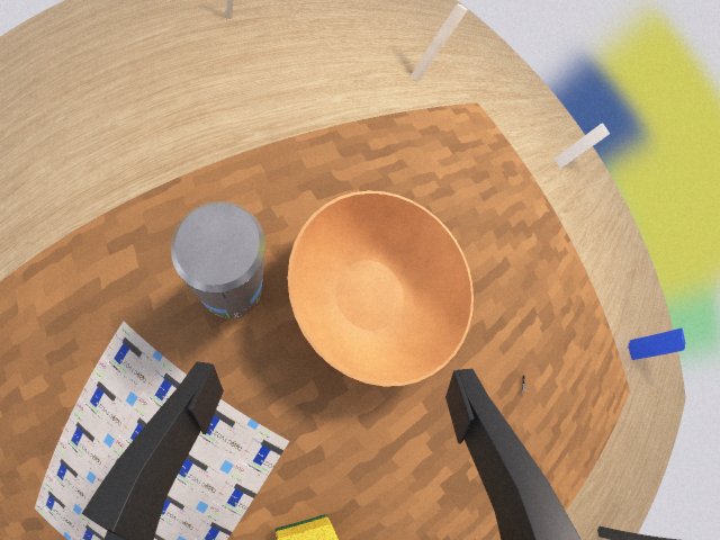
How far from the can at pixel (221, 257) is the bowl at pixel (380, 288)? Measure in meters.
0.199m.
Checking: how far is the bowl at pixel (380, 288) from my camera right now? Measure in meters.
0.342m.
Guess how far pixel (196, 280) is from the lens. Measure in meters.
0.171m.
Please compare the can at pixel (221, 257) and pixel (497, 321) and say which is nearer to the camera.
The can at pixel (221, 257).
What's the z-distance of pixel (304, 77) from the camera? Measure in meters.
1.651m.
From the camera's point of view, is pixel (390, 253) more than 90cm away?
No.
